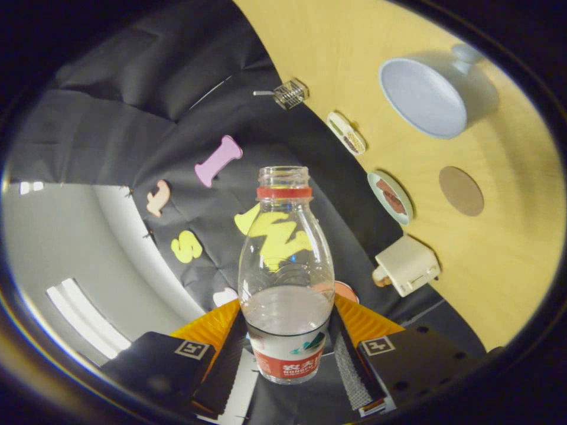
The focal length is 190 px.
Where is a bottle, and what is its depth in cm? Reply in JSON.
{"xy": [285, 258], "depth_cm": 9.9}
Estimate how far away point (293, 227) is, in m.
0.10
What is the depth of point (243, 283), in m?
0.11
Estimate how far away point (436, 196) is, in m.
0.28
